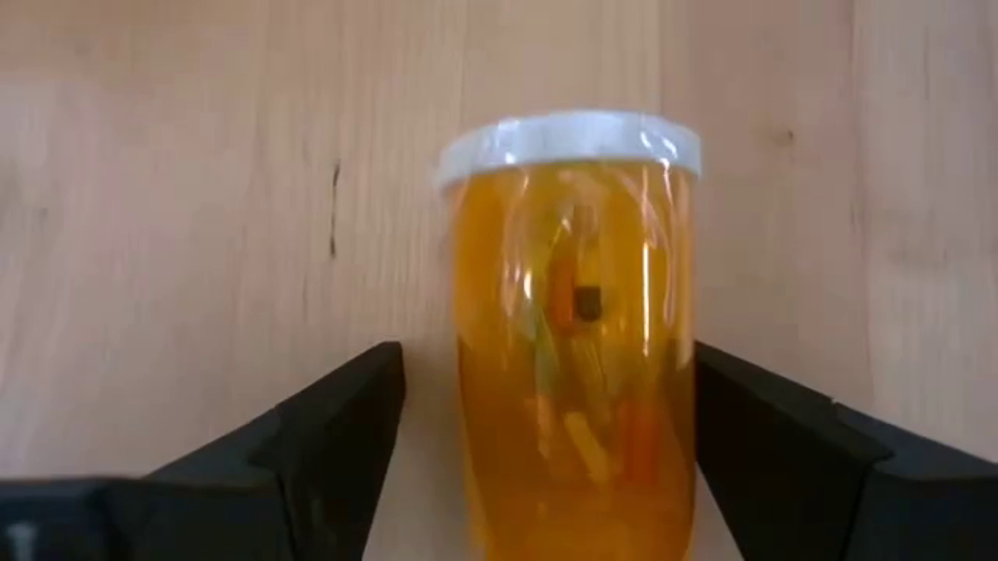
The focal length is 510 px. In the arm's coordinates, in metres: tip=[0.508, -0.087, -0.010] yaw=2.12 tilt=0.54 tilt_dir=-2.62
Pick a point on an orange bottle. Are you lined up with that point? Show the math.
Orange bottle: at (569, 337)
Spot straight below the gripper: (546, 367)
Error right in the image ≈ 0.000 m
Error up in the image ≈ 0.004 m
Image right, in the arm's axes = (cos(yaw), sin(yaw)) = (cos(2.12), sin(2.12)) = (-0.522, 0.853)
Image up, in the arm's axes = (-sin(yaw), cos(yaw)) = (-0.853, -0.522)
Move = error right * image right + error up * image up = 0.000 * (-0.522, 0.853) + 0.004 * (-0.853, -0.522) = (-0.003, -0.002) m
New position = tip + move = (0.508, -0.087) + (-0.003, -0.002) = (0.505, -0.089) m
Length of the move = sqrt((-0.003)^2 + (-0.002)^2) = 0.004 m
Lined up (within 0.02 m)? 0.004 < 0.02, so yes
